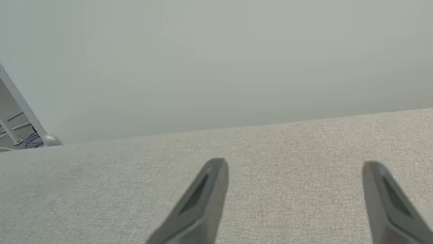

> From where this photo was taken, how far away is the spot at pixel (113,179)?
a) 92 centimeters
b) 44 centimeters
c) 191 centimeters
b
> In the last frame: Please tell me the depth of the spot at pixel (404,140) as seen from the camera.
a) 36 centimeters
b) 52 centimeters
a
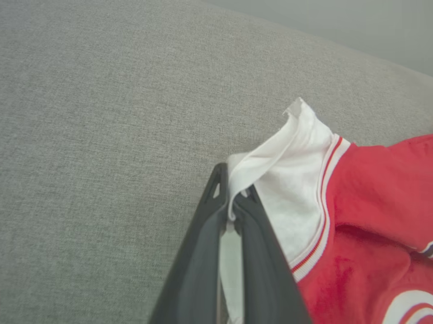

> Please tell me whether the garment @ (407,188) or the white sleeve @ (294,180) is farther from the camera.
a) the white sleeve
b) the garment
b
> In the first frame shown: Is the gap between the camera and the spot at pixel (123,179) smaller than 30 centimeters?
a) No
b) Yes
a
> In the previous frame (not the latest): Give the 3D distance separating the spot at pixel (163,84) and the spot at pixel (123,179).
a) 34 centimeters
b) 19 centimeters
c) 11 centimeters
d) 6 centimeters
a
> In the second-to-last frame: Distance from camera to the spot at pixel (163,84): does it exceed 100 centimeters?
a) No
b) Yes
a
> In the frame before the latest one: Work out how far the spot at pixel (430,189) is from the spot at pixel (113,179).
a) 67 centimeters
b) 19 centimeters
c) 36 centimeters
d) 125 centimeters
c
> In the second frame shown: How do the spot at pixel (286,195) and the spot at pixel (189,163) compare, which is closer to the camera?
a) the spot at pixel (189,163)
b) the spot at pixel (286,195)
b
